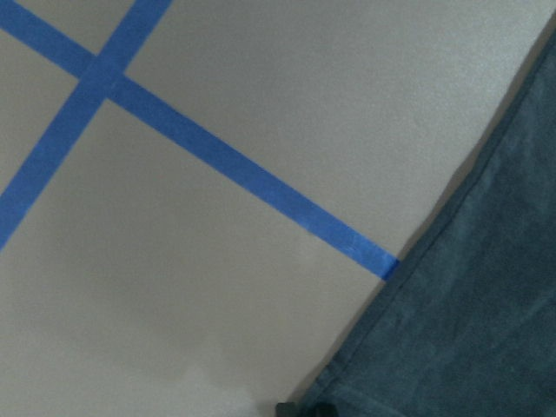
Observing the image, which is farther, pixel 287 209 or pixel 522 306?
pixel 522 306

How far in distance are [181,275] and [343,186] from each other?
7.2 centimetres

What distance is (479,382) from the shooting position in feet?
0.603

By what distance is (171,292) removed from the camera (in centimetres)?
15.4

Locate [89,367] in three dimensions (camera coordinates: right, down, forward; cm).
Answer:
(-7.1, 5.9, 15.2)

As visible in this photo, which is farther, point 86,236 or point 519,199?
point 519,199

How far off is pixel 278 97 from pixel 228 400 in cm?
12.1

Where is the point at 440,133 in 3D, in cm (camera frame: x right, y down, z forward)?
(6.6, -3.2, 16.5)

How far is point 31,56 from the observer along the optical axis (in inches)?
5.54

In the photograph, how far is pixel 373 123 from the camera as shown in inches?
6.31

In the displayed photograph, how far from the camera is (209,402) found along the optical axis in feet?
0.524

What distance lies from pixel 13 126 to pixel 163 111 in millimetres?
52

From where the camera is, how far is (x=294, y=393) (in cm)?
16.6

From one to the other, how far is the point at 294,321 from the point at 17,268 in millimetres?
105

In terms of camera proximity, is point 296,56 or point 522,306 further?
point 522,306

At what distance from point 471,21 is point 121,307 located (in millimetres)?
178

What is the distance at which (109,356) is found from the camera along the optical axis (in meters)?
0.153

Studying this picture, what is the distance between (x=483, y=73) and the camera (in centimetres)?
16.6

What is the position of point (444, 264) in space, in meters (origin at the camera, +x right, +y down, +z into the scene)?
(0.071, 0.023, 0.174)

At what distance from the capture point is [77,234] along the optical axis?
0.484 feet

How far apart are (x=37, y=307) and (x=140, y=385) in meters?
0.048
